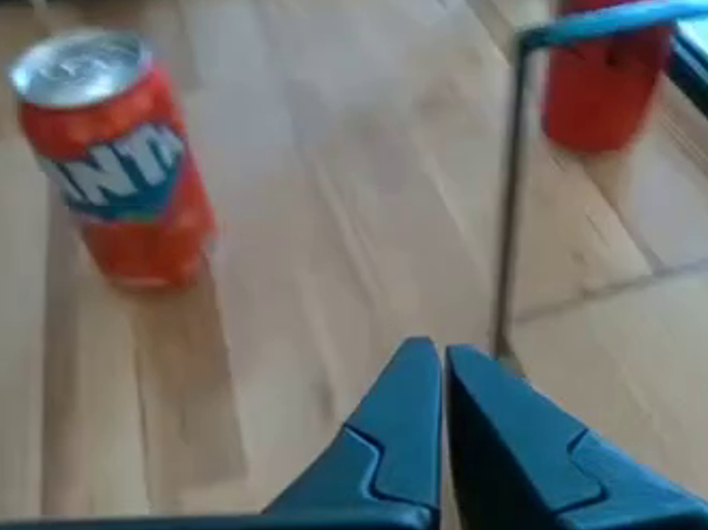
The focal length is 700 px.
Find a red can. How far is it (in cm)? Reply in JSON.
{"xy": [104, 127], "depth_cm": 27.7}
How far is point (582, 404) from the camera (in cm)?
26.9
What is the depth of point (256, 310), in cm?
35.7
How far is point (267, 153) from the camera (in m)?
0.43
